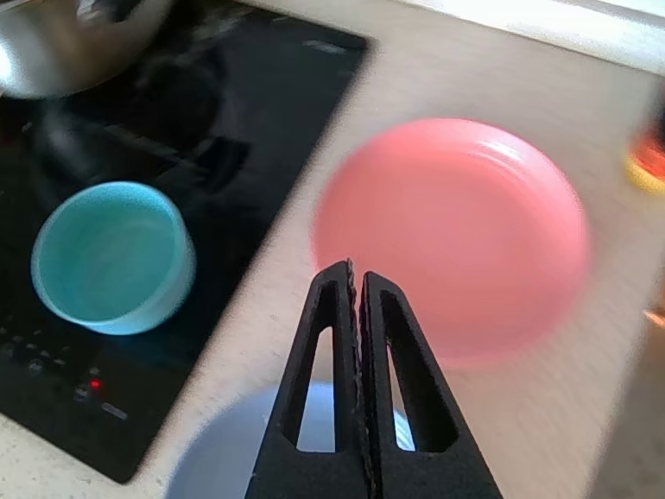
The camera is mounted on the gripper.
(1) If I flick the pink plate @ (450, 232) sideways toward whichever left-or-right border of the image is farthest, does it go right or left?
A: left B: right
Solution: A
(2) Which direction of camera yaw, left or right, would bring the pink plate @ (450, 232) closer to the middle of the image?
A: right B: left
Solution: A
(3) If this photo were flipped vertically, which side would the bowl @ (114, 259) be on, right or left?
A: right B: left
Solution: B
